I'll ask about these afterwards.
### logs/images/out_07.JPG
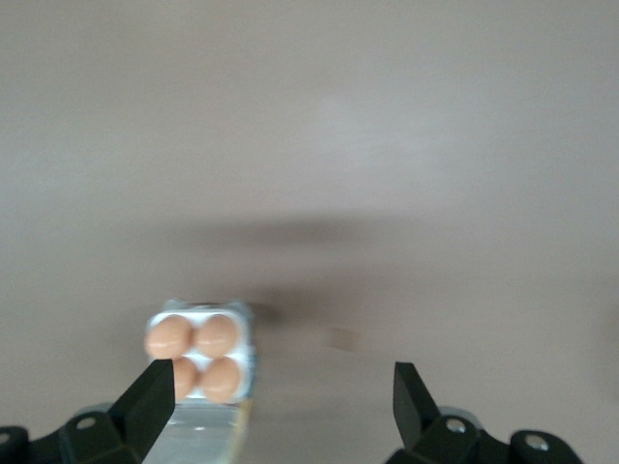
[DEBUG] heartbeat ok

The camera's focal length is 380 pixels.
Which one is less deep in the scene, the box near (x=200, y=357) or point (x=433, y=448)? Point (x=433, y=448).
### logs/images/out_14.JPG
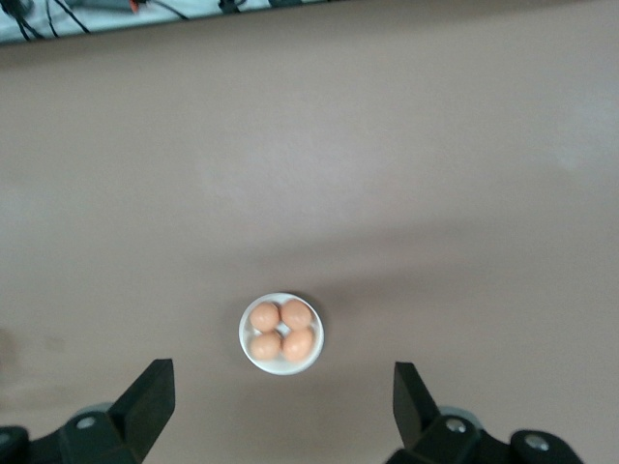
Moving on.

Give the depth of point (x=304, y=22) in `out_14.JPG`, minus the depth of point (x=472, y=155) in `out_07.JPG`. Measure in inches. 6.4 inches.
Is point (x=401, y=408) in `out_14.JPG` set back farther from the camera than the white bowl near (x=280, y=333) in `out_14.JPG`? No.
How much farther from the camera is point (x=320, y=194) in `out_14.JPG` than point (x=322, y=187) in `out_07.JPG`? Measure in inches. 6.8 inches.
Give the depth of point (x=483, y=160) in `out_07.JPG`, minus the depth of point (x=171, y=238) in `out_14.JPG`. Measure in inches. -7.7 inches.
